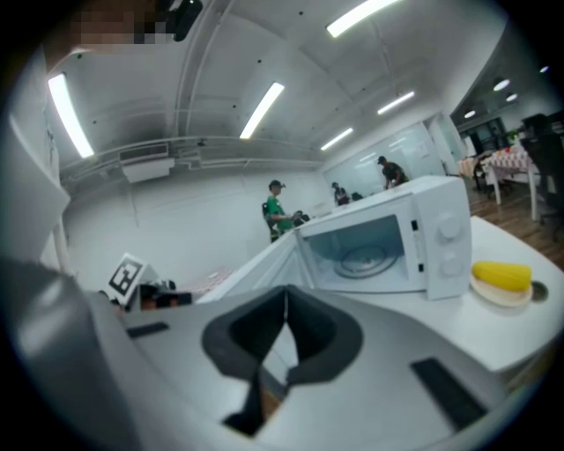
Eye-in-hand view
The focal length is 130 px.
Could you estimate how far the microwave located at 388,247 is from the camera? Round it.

about 0.43m

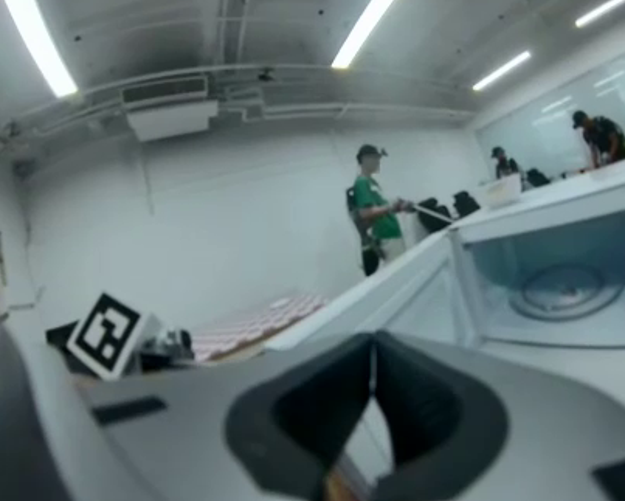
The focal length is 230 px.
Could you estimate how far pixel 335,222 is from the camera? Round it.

about 3.35m

